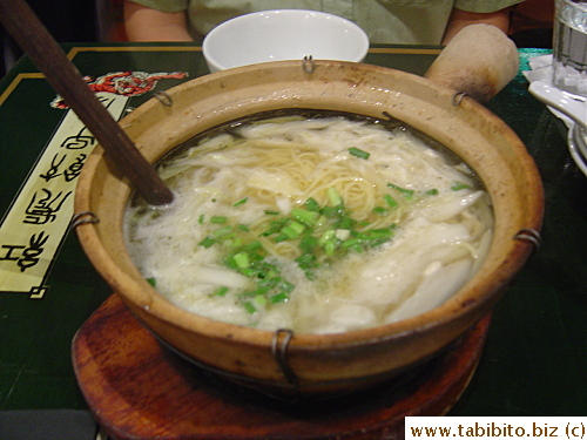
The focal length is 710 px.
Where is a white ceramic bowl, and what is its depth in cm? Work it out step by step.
Position in the image: (283, 39)
Edge pixels: (202, 45), (366, 35)
Apparent size = √((366 - 202)² + (45 - 35)²) = 164 px
Physical size ≈ 12.3 cm
Distance = focal length · physical size / apparent size = 710 · 12.3 / 164 = 53.2 cm
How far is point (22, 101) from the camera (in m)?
0.53
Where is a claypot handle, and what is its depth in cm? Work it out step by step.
Position in the image: (477, 62)
Edge pixels: (425, 76), (517, 51)
Apparent size = √((517 - 425)² + (76 - 51)²) = 95 px
Physical size ≈ 5.3 cm
Distance = focal length · physical size / apparent size = 710 · 5.3 / 95 = 39.6 cm
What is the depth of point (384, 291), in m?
0.32
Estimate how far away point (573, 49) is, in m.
0.50
